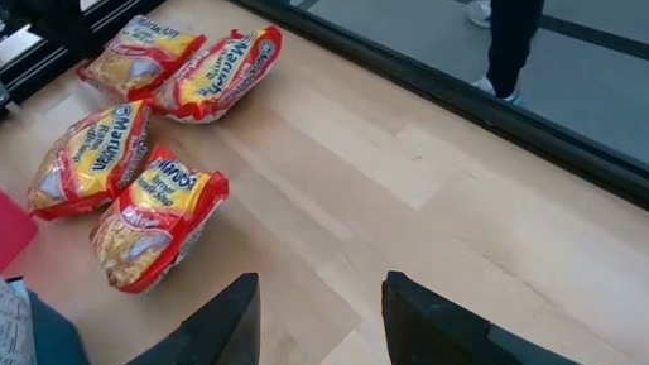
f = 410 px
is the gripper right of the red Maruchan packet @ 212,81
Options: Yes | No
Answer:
Yes
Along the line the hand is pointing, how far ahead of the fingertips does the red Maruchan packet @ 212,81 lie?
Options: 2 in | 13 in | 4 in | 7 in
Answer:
13 in
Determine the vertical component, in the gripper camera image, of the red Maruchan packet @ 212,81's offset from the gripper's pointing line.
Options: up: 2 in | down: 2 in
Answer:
up: 2 in
